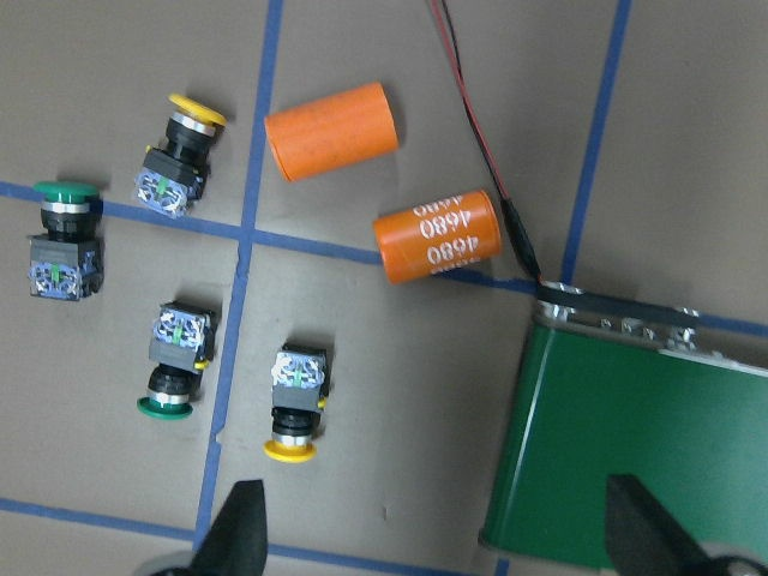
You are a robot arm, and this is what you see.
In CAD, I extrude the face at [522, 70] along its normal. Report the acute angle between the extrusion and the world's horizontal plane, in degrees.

90°

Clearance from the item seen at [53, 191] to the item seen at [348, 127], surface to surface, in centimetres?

12.8 centimetres

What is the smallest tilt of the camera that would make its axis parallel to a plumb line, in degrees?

8°

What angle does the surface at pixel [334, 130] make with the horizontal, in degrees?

0°

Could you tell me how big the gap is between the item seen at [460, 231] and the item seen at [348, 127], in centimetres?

3.9 centimetres

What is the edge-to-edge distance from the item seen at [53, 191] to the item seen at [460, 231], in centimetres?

19.3 centimetres

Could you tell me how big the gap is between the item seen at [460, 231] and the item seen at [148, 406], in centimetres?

17.3 centimetres

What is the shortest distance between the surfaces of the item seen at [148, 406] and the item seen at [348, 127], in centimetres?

17.8 centimetres

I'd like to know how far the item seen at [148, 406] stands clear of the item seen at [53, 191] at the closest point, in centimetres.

14.2 centimetres

